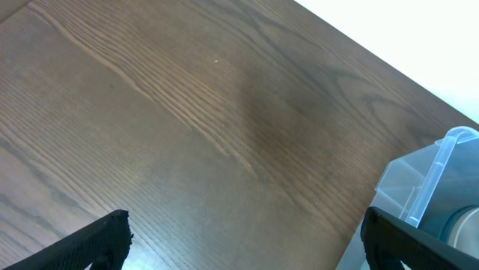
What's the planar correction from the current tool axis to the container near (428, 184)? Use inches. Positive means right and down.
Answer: [8.9, 4.3]
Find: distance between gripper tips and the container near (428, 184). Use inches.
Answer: 11.9
